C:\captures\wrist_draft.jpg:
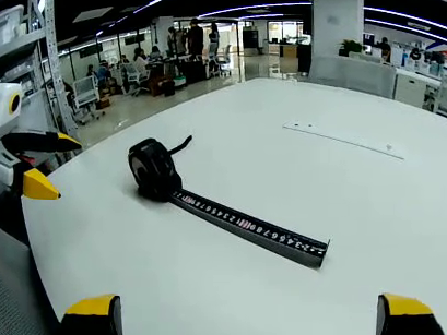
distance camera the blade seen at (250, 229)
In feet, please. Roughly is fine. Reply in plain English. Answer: It's 1 ft away.
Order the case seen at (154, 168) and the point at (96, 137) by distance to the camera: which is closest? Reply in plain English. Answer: The case seen at (154, 168), it seems.
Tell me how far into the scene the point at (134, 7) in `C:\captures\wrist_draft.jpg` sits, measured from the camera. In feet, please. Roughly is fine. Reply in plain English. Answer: Roughly 15 ft from the viewpoint.
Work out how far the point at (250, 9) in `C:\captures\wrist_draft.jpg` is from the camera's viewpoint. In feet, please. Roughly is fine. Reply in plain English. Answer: Somewhere near 17 ft.
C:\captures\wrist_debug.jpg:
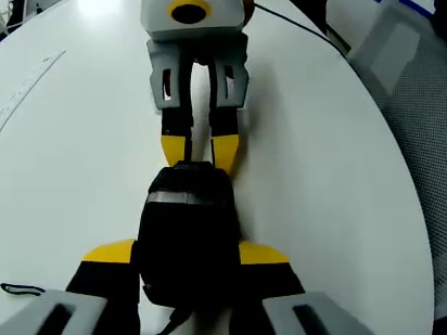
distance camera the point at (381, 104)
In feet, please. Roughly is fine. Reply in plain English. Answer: It's about 1 ft away.
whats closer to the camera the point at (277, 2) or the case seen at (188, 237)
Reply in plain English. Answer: The nearer one is the case seen at (188, 237).
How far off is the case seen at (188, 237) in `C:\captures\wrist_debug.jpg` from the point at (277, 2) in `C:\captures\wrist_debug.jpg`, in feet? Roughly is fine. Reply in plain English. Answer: It comes to 2 ft.
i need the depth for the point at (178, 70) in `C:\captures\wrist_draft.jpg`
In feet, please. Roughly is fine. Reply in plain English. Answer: I'd estimate 16 ft.
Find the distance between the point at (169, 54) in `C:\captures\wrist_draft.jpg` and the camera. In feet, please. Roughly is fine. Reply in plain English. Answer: About 16 ft from the camera.
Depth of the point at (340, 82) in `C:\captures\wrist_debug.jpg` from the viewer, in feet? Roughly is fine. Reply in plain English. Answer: Looks like 1 ft.
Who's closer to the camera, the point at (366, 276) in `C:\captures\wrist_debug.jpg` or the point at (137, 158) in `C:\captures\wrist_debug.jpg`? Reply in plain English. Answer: Looks like the point at (366, 276) in `C:\captures\wrist_debug.jpg`.
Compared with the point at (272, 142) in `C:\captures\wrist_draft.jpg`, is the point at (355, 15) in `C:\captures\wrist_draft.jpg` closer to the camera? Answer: no
